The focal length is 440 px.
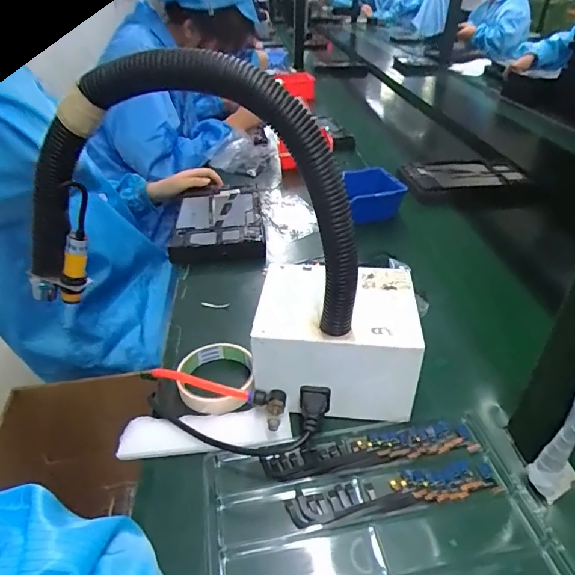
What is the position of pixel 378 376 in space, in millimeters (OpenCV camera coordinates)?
(85, 83, 411)

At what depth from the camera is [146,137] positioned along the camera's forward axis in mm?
985

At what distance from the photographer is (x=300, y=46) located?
2197mm

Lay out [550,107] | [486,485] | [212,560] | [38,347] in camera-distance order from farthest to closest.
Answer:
[550,107] > [38,347] > [486,485] > [212,560]

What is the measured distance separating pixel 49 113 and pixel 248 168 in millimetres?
653

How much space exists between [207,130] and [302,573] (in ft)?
3.226

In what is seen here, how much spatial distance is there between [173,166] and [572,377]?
3.145 ft

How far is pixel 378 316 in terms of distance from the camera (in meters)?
0.416

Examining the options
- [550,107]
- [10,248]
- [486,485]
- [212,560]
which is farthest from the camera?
[550,107]

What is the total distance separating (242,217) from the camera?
2.575ft

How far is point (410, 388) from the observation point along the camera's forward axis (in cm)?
41.5

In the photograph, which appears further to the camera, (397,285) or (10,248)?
(10,248)

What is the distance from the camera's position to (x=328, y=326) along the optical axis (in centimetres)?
39.7

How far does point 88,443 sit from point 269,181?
66.2cm

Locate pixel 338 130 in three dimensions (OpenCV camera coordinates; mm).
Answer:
(140, -431, 1210)

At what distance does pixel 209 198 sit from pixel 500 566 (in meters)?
0.730

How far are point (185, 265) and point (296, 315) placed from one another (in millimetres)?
341

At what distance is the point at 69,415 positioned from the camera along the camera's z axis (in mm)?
722

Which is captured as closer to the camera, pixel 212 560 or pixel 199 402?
pixel 212 560

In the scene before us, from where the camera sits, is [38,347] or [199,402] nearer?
[199,402]

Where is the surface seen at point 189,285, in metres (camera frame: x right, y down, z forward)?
(-0.148, -0.002, 0.660)

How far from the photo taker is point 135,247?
763 millimetres

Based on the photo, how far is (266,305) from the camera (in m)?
0.433
